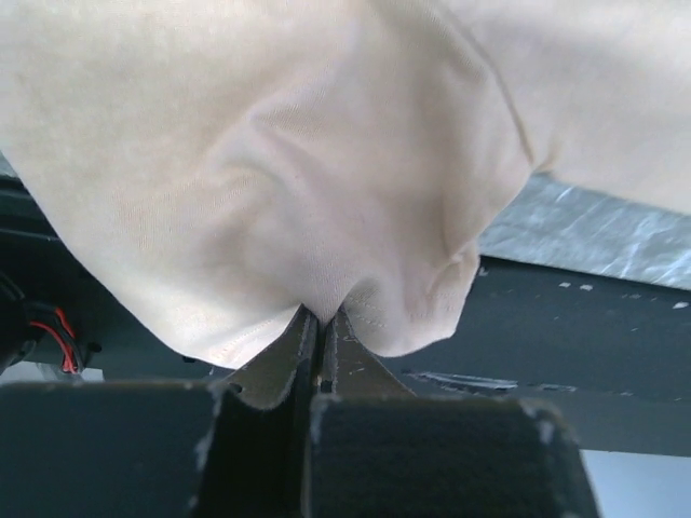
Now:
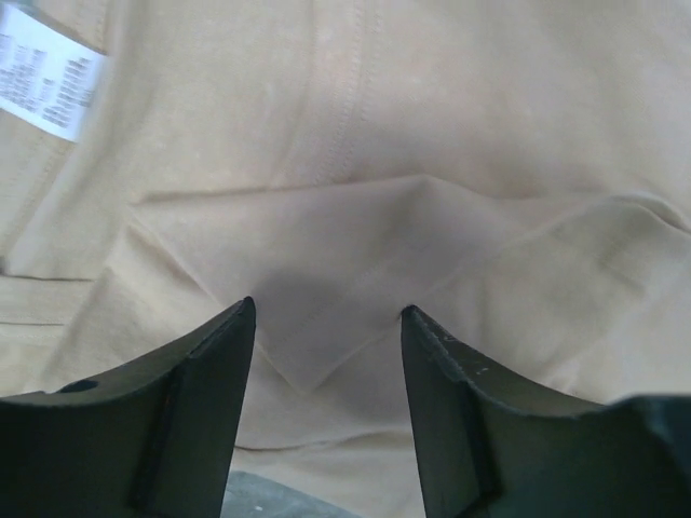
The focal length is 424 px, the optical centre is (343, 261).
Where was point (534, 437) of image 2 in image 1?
on the gripper
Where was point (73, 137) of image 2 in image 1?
out of view
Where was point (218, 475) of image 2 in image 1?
on the gripper
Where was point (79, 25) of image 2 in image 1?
out of view
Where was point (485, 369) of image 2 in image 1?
on the gripper
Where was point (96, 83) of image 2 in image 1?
out of view
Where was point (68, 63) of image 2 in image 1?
out of view
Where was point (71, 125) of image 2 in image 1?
out of view
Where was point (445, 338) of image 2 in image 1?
on the gripper
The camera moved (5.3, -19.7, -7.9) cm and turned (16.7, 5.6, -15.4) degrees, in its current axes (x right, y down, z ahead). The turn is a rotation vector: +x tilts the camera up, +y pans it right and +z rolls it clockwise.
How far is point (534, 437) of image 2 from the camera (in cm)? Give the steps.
Match in image 1: it moves with the camera, so can't triangulate
Depth by eye ≈ 4.7 cm
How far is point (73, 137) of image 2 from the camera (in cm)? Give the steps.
Match in image 1: out of view, so can't triangulate
Depth by eye ≈ 14.6 cm
